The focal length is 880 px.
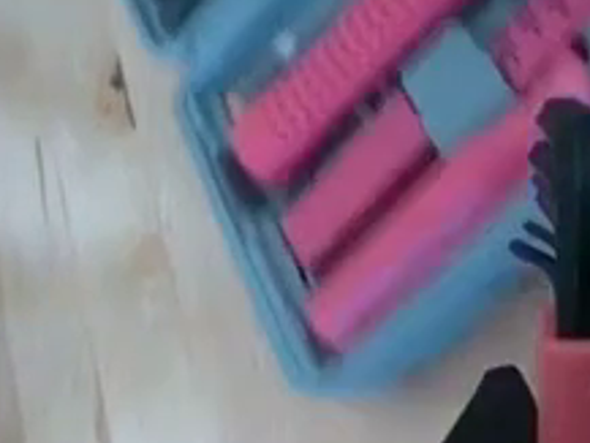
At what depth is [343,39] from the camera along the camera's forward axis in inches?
9.01

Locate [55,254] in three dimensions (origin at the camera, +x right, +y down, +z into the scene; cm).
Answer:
(-8.0, 1.2, 32.9)

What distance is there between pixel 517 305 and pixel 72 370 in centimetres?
16.7

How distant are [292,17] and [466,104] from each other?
7.7cm

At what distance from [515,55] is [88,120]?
0.618 feet

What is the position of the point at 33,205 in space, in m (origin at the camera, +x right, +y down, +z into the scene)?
(-0.092, -0.005, 0.349)

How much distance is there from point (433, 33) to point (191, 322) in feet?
0.374

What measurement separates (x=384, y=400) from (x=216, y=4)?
12.7 centimetres

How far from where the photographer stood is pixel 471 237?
0.189m

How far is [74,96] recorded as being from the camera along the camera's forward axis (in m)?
0.352

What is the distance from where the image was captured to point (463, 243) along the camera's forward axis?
190 millimetres

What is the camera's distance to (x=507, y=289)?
190mm

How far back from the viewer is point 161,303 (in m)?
0.283

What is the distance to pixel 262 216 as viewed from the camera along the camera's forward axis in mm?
240

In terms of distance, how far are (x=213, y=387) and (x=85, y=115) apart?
0.427ft

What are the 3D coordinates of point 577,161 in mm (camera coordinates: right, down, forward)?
(25, -5, 76)

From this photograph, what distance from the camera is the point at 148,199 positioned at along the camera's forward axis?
30.2 cm

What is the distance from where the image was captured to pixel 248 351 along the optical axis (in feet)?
0.828
